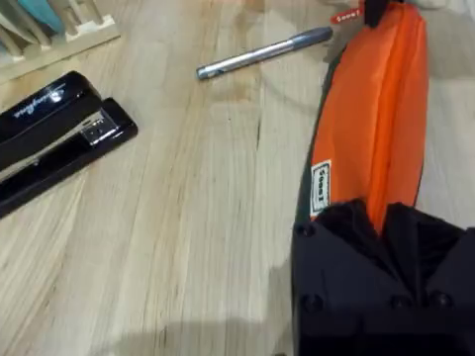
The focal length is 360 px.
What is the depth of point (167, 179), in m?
0.294
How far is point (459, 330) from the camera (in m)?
0.092
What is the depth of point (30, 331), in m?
0.242
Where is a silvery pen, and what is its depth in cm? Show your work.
Pixel: (265, 52)
Edge pixels: (196, 74), (332, 30)
Span in the image = sqrt((332 - 196)^2 + (74 - 30)^2) = 143 px
Physical span ≈ 14.3 cm
Depth = focal length * physical span / span in the image = 360 * 14.3 / 143 = 36.0 cm
